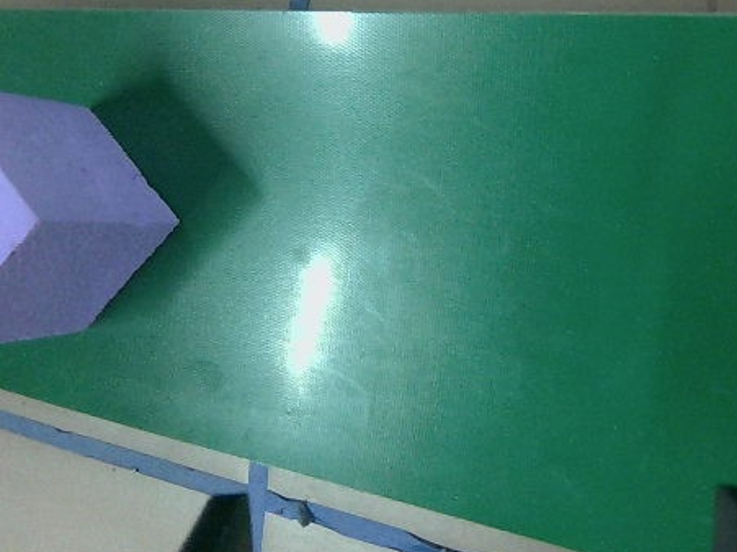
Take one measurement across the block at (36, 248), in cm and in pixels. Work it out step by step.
Actual size: about 8.0 cm
Endpoints: (36, 98), (36, 337)
Apparent size = 337 - 98 = 239 px
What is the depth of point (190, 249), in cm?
26.3
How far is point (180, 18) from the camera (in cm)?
26.2
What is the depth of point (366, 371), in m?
0.24
